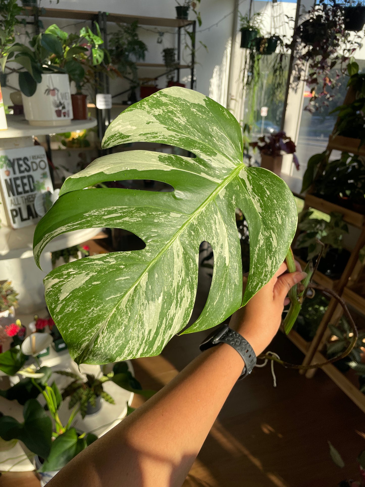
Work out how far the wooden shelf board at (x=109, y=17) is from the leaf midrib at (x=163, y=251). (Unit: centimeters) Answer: Just about 241.4 centimeters.
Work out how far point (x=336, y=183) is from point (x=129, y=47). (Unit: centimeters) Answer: Just about 173.3 centimeters.
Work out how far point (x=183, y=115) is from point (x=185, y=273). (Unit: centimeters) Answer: Just about 18.9 centimeters.
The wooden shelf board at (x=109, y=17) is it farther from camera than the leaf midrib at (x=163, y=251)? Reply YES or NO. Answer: YES
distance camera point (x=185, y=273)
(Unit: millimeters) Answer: Close to 473 millimeters.
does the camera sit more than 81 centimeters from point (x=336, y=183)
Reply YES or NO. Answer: YES
